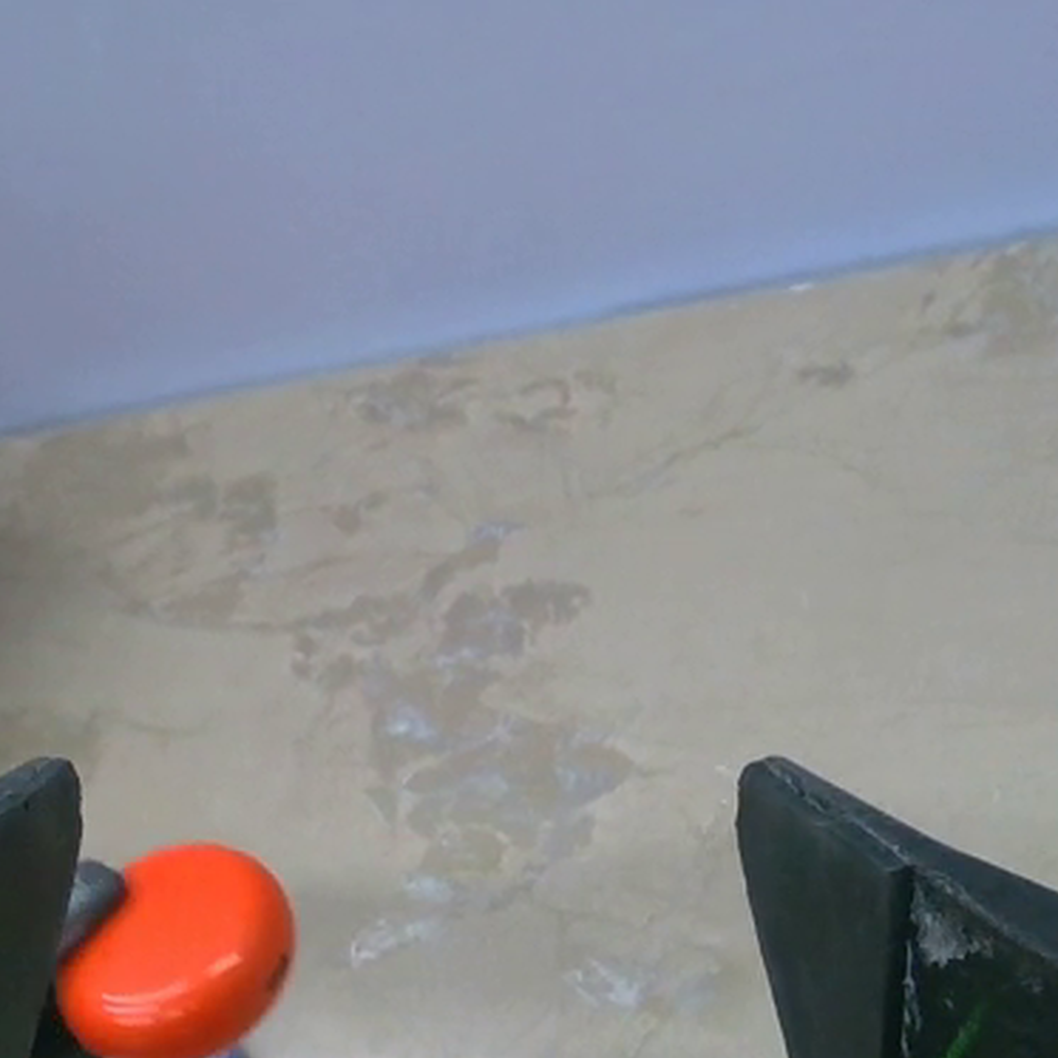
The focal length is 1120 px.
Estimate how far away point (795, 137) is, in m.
0.500
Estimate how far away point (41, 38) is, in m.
0.520
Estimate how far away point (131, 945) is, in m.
0.219
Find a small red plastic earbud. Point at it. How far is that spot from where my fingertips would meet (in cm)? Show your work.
Where the fingertips would meet: pixel (407, 785), depth: about 15.0 cm
Small red plastic earbud: pixel (165, 985), depth: about 21.1 cm
Forward = object depth - fingertip depth = 21.1 - 15.0 = 6.1 cm
Right of the fingertips: about -4.6 cm
Down from the fingertips: about 4.5 cm
Distance = sqrt(forward^2 + right^2 + down^2) = sqrt(6.1^2 + (-4.6)^2 + 4.5^2) = 8.9 cm
